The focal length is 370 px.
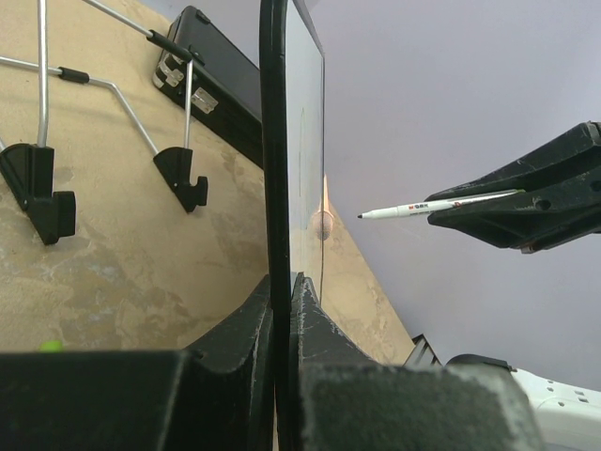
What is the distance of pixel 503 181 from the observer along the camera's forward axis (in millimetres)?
282

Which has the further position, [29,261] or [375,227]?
[375,227]

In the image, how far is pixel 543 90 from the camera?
0.62 meters

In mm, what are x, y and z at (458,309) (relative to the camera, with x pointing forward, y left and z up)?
(702, -293, -156)

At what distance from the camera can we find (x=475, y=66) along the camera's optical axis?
66.7 cm

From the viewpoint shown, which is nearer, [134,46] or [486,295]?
[134,46]

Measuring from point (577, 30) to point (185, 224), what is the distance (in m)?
0.69

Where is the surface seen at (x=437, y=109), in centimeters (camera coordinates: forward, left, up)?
(70.2, -25.2, 22.9)

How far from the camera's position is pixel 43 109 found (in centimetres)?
24.4

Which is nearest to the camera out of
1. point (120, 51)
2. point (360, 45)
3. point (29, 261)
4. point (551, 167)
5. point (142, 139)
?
point (29, 261)

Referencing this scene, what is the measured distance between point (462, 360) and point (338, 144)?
1.648 feet

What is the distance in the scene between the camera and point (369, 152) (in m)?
0.77

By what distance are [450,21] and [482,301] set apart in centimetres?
53.0

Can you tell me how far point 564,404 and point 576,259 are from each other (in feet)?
1.07

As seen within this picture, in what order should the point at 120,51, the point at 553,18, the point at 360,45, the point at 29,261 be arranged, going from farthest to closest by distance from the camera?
1. the point at 360,45
2. the point at 553,18
3. the point at 120,51
4. the point at 29,261

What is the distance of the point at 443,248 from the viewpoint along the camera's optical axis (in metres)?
0.71

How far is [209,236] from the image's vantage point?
397 mm

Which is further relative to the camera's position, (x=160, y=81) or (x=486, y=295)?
(x=486, y=295)

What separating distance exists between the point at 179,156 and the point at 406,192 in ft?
1.60

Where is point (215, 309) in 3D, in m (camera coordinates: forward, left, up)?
(0.343, 0.086, -0.076)

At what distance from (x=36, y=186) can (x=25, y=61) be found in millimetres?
156

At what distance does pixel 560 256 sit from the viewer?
0.62 m

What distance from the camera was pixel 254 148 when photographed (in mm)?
568
